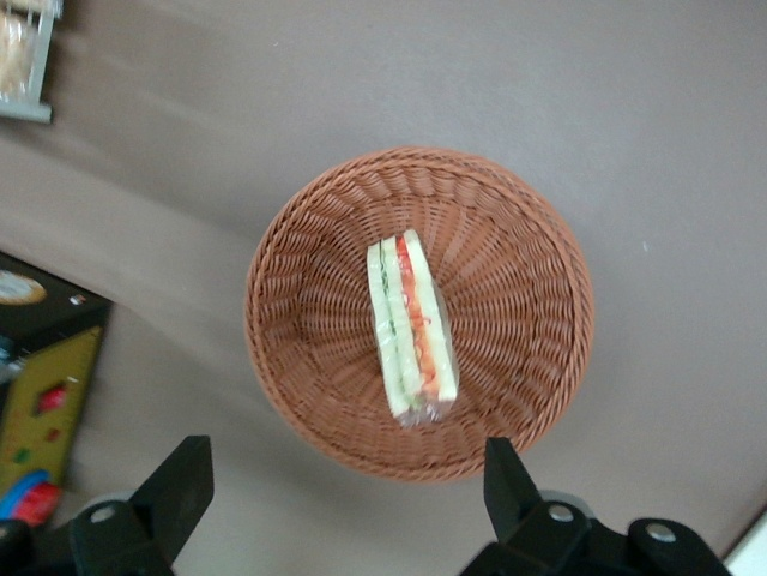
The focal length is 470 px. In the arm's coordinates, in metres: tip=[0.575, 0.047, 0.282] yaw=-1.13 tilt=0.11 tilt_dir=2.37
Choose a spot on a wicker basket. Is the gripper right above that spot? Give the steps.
Wicker basket: pixel (507, 264)
Going straight down, the gripper lands at: (396, 310)
Gap right in the image ≈ 0.092 m
Gap up in the image ≈ 0.024 m
Image right, in the arm's axes = (cos(yaw), sin(yaw)) = (cos(-1.13), sin(-1.13)) = (0.427, -0.904)
Image up, in the arm's axes = (-sin(yaw), cos(yaw)) = (0.904, 0.427)
Move = gap right * image right + gap up * image up = 0.092 * (0.427, -0.904) + 0.024 * (0.904, 0.427) = (0.061, -0.073) m
Target = tip + move = (0.575, 0.047) + (0.061, -0.073) = (0.636, -0.026) m
Length of the move = sqrt(0.061^2 + (-0.073)^2) = 0.095 m
Lined up (within 0.02 m)? 0.095 >= 0.02, so no
